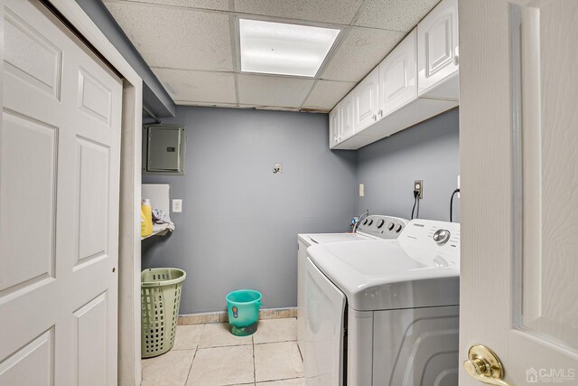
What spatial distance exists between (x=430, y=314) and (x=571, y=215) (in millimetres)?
697

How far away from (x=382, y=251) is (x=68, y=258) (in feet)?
4.92

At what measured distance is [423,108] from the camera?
4.90 ft

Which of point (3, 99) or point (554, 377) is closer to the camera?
point (554, 377)

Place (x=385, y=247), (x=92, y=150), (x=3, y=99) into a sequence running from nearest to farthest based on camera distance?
1. (x=3, y=99)
2. (x=92, y=150)
3. (x=385, y=247)

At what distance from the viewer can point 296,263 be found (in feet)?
8.82

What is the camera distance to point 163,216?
2287 millimetres

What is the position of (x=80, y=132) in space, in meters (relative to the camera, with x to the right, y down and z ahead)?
(-0.93, -0.27, 1.14)

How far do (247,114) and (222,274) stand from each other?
164 centimetres

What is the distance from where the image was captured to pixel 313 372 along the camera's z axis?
1.30 m

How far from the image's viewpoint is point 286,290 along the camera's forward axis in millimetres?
2658

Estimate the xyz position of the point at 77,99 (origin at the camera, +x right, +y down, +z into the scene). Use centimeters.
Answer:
(-94, -41, 112)

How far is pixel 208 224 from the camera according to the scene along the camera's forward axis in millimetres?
2543

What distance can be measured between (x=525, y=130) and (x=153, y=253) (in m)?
2.73

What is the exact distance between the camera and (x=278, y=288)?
2.65m

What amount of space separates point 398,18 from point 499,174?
1167mm

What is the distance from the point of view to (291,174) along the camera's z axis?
2.69 metres

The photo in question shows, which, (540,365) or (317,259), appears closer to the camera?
(540,365)

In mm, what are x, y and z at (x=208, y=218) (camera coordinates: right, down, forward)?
(-811, 254, 2545)

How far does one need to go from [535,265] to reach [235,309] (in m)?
2.22

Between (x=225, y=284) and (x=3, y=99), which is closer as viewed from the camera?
(x=3, y=99)

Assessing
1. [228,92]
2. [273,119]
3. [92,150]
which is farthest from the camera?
[273,119]

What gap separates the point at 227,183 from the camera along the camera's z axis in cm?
258
